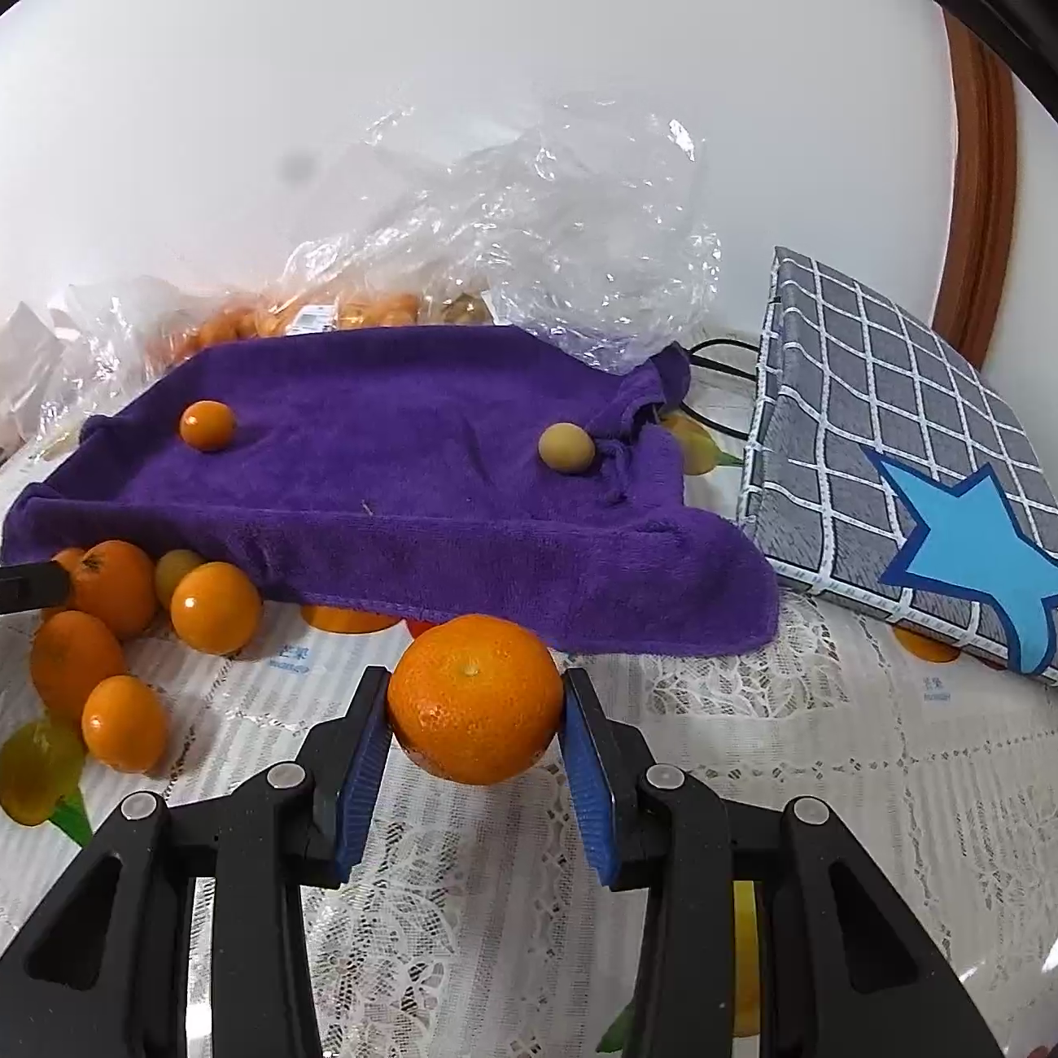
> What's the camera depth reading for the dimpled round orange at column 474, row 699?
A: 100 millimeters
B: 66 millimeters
A
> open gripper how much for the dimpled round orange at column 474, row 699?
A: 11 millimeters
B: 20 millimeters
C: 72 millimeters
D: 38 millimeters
D
